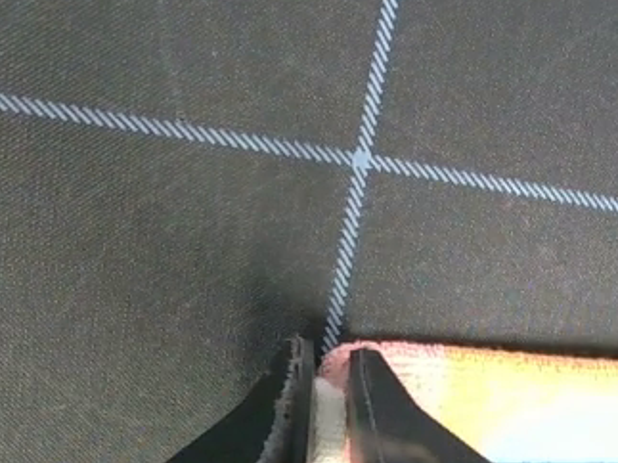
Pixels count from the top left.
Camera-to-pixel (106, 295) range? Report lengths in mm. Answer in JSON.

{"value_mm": 145}

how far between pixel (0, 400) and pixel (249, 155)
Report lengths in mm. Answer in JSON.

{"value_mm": 67}

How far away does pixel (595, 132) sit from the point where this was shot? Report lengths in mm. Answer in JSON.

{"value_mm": 158}

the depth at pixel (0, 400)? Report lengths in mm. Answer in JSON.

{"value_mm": 144}

